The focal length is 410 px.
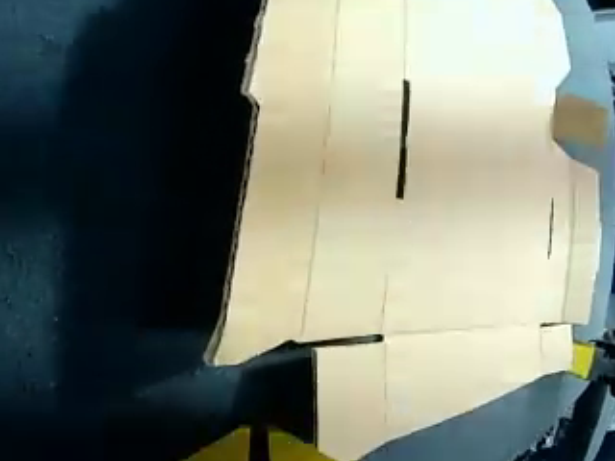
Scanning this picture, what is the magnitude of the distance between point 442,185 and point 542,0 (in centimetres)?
27.8

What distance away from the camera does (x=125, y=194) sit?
80mm

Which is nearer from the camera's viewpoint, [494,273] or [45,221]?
[45,221]

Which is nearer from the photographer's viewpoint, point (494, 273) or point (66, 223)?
point (66, 223)

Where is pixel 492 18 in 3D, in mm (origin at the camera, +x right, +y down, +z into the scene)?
(109, -124, 194)

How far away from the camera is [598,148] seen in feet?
0.797

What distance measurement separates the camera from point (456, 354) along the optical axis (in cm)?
16.5

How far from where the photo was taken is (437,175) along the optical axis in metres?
0.151

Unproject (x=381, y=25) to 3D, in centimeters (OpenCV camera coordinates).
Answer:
(2.7, -7.2, 12.8)

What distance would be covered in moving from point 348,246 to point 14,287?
3.49 inches

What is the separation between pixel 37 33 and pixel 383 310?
12.6cm

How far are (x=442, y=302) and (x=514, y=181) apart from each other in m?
0.095

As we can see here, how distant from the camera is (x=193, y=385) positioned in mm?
91

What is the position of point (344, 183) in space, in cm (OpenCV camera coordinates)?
(1.1, -1.4, 11.7)

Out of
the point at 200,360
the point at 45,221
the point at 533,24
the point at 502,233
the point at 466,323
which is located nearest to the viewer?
the point at 45,221

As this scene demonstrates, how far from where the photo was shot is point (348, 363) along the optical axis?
118 millimetres

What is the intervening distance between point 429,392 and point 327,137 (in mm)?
109

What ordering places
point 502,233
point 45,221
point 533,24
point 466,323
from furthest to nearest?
point 533,24 > point 502,233 > point 466,323 > point 45,221

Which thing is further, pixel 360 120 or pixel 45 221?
pixel 360 120

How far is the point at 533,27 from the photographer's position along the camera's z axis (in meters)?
0.245

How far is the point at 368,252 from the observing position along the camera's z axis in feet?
0.410

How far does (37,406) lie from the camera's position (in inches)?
2.63

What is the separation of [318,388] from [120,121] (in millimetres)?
87
